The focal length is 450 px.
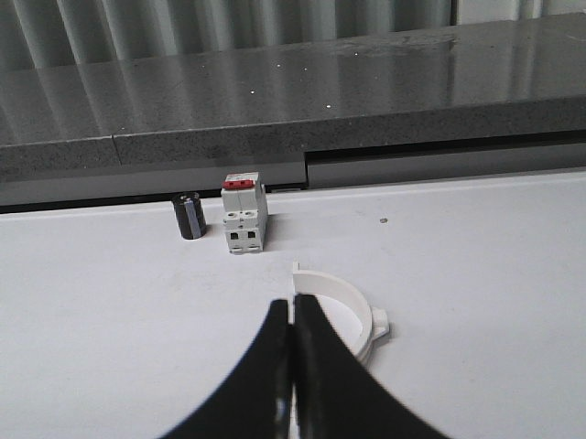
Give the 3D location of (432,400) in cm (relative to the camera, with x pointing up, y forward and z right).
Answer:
(-12.4, 29.4, 9.2)

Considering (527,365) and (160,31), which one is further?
(160,31)

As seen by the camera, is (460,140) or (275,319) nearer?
(275,319)

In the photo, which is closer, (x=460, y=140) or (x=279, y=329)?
(x=279, y=329)

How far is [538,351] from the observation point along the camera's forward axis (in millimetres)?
318

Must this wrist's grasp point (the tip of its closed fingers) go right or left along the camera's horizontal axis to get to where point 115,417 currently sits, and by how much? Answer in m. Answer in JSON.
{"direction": "left", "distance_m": 0.121}

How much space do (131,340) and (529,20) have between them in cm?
100.6

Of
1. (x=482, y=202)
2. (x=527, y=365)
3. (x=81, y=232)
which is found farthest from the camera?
(x=81, y=232)

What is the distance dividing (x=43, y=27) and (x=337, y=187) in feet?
2.938

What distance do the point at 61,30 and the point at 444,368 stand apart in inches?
45.15

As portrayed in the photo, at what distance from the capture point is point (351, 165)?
567mm

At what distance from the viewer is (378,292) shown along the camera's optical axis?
392mm

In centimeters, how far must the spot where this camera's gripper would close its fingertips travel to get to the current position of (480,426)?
21.7

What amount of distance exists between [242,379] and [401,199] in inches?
18.70

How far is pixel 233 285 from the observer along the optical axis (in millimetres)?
421

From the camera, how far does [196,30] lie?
1066 millimetres

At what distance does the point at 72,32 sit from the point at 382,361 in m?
1.060

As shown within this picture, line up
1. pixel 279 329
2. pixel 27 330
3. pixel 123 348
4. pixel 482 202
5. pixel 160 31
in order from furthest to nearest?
pixel 160 31 > pixel 482 202 > pixel 27 330 > pixel 123 348 > pixel 279 329

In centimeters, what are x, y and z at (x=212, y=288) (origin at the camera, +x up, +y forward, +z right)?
(-7.4, 42.0, -7.2)

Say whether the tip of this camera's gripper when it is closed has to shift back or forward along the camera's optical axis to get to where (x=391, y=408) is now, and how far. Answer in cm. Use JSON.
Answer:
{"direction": "back", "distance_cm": 4.9}

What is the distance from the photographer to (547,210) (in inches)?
18.80

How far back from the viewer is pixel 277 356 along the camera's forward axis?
0.085m

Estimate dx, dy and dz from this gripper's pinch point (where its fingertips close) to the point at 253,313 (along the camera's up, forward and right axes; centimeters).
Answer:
(-5.7, 26.9, -3.5)

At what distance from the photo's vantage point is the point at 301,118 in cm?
53.1

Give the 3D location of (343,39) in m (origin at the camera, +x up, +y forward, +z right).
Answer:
(0.375, 1.003, 0.119)

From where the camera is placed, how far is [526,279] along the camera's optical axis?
38.7 cm

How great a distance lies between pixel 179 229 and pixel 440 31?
74.1 cm
